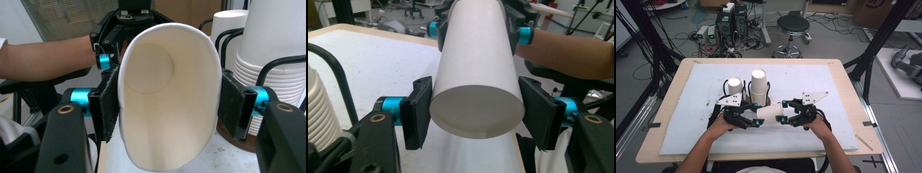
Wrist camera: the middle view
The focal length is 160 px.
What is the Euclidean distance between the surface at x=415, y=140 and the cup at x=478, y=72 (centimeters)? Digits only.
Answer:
4.7
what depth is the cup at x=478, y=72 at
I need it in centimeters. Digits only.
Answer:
8.1
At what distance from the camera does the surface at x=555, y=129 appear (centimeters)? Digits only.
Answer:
7.3
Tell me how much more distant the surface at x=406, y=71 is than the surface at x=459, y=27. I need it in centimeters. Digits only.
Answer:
23.6
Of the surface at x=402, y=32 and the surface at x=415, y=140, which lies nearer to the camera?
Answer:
surface at x=415, y=140
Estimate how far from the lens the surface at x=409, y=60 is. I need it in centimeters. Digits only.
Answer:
39.9
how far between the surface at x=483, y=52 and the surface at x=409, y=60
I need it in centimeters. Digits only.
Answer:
34.4
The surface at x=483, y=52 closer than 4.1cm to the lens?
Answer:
no
